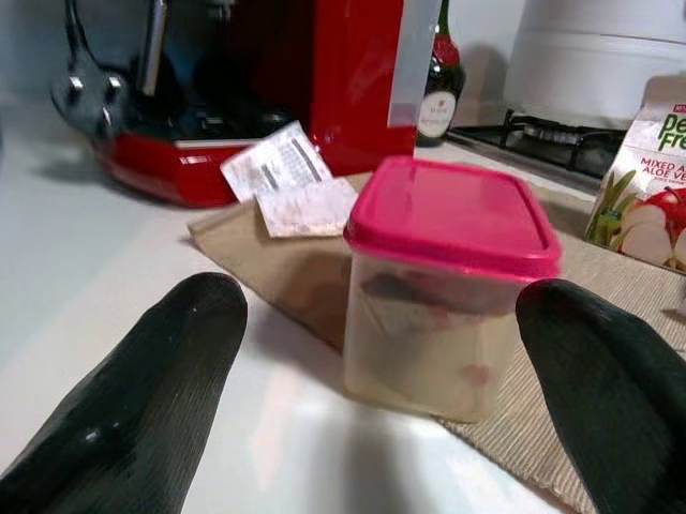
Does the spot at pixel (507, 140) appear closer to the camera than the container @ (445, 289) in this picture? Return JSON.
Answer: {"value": false}
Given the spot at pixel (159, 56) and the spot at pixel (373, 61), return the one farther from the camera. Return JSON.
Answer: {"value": "spot at pixel (373, 61)"}
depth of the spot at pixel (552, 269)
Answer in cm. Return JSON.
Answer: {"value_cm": 12.2}
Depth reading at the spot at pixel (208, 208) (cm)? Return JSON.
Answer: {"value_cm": 30.5}
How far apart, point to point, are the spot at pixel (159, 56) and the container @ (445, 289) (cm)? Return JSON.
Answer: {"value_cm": 24.3}
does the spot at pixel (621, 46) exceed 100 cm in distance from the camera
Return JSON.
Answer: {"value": false}
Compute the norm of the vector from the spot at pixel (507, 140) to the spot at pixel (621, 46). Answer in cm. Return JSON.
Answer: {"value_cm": 15.1}
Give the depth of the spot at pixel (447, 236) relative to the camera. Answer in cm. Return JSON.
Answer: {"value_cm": 12.9}
